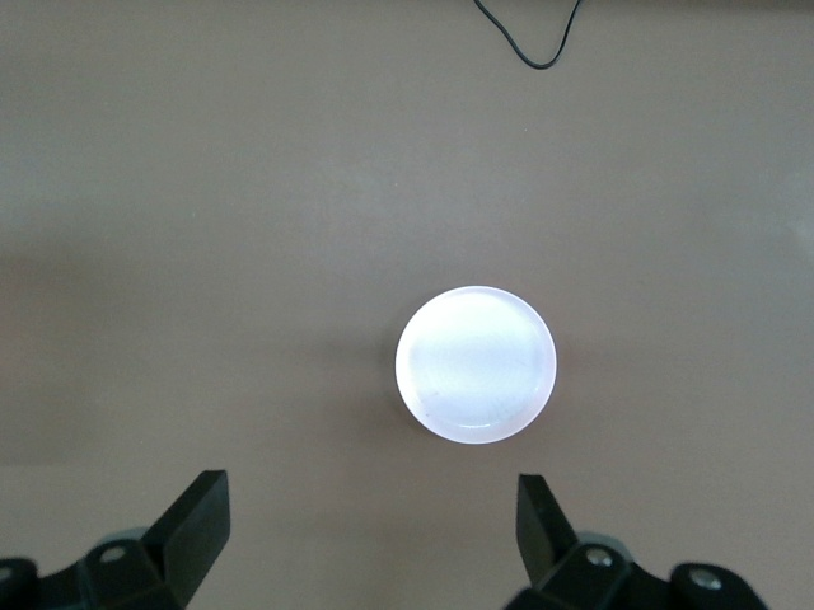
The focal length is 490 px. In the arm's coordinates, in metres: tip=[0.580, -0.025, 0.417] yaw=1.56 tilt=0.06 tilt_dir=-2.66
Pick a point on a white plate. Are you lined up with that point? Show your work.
White plate: pixel (476, 364)
Going straight down, the gripper lands at: (408, 337)
Error right in the picture ≈ 0.079 m
Error up in the picture ≈ -0.034 m
Picture right, in the arm's axes = (cos(yaw), sin(yaw)) = (cos(1.56), sin(1.56)) = (0.011, 1.000)
Picture up, in the arm's axes = (-sin(yaw), cos(yaw)) = (-1.000, 0.011)
Move = error right × picture right + error up × picture up = 0.079 × (0.011, 1.000) + (-0.034) × (-1.000, 0.011) = (0.035, 0.079) m
Target = tip + move = (0.580, -0.025) + (0.035, 0.079) = (0.615, 0.054) m
Distance to move = √(0.035² + 0.079²) = 0.086 m
Lined up (within 0.02 m)? 0.086 ≥ 0.02, so no
